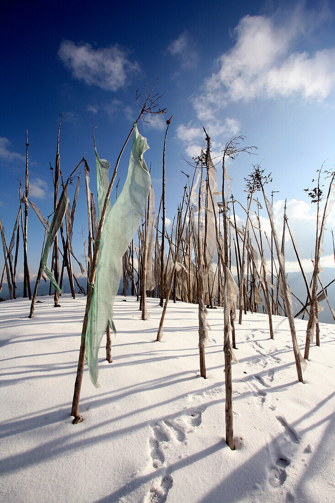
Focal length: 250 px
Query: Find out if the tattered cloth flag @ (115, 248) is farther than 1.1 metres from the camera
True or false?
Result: true
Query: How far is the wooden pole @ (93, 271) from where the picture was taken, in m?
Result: approx. 2.36 metres
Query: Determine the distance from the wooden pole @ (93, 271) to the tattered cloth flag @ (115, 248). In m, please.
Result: approx. 0.37 metres
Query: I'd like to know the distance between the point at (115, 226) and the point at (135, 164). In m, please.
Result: approx. 0.69 metres
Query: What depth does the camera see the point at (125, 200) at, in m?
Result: approx. 2.29 metres
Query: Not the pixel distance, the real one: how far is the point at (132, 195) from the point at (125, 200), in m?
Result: approx. 0.09 metres
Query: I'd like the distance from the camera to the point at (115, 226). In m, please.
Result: approx. 2.21 metres
